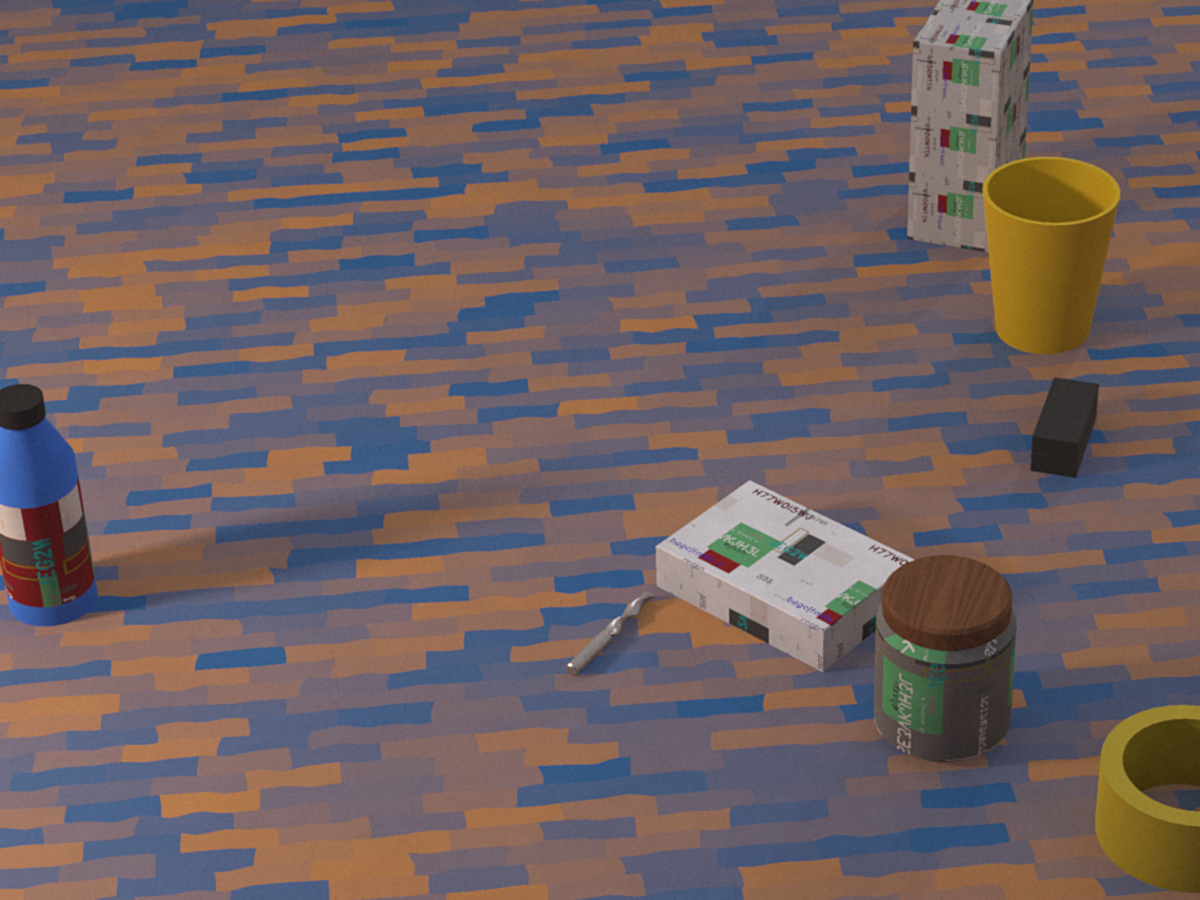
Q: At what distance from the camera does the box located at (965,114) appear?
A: It's 206 centimeters away.
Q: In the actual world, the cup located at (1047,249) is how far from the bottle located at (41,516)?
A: 68 centimeters
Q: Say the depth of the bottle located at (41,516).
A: 175 centimeters, roughly.
